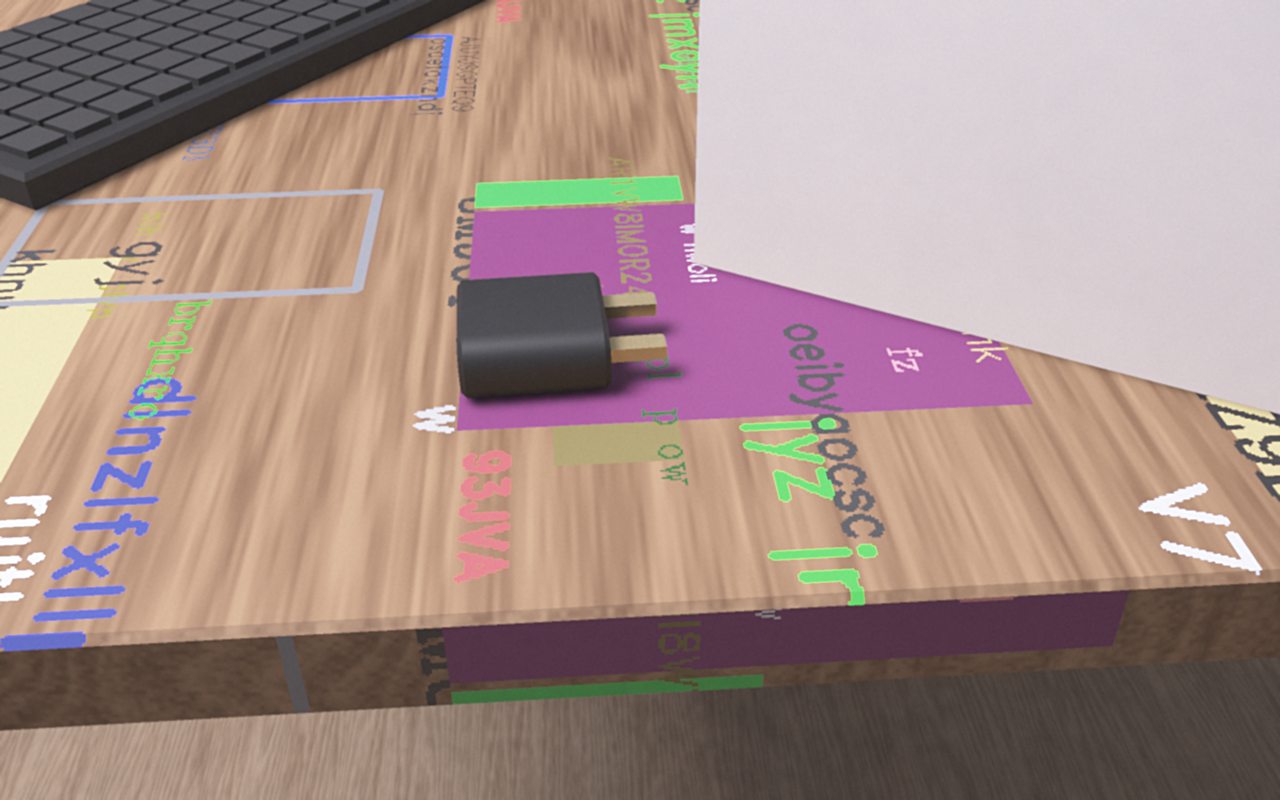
the surface at (1084, 310) depth estimate: 338 millimeters
lens-to-charger at (545, 334) distance: 328 millimeters
closer to camera (the surface at (628, 531) vs the surface at (534, 297)): the surface at (628, 531)
shallower of the surface at (704, 26) and the surface at (881, 693): the surface at (704, 26)
the surface at (426, 384) range from camera: 341 millimeters
lens-to-surface at (1074, 219) distance: 326 millimeters
